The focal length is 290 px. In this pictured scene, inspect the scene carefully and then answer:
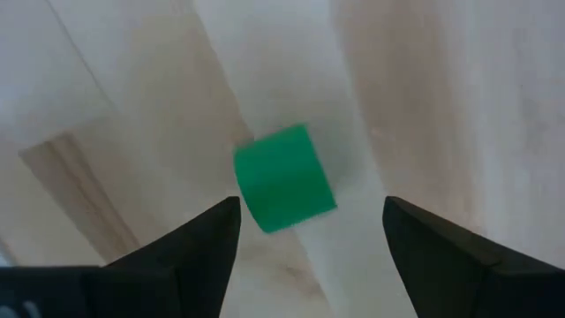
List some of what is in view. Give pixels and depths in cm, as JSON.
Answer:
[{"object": "small green cube", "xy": [282, 179], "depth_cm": 9.7}]

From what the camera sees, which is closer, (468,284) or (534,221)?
(468,284)

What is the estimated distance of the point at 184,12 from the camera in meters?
0.10

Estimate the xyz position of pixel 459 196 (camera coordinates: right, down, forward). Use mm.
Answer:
(78, 16, 127)

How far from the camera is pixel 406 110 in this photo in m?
0.11

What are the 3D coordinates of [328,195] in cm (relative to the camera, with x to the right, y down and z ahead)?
(1.5, 1.2, 9.9)

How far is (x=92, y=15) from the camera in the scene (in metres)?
0.10

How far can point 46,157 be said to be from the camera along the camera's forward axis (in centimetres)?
11.0

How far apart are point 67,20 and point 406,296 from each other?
0.18 metres

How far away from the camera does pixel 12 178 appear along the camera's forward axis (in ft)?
0.37

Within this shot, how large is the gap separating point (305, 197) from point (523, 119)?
0.324ft

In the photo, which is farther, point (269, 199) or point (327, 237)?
point (327, 237)

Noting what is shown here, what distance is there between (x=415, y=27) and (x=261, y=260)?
0.376ft

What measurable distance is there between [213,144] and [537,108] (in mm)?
133

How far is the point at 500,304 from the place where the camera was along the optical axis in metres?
0.06

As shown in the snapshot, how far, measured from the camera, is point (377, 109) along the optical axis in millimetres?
112

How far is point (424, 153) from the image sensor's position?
11.9 centimetres

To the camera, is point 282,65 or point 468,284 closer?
point 468,284
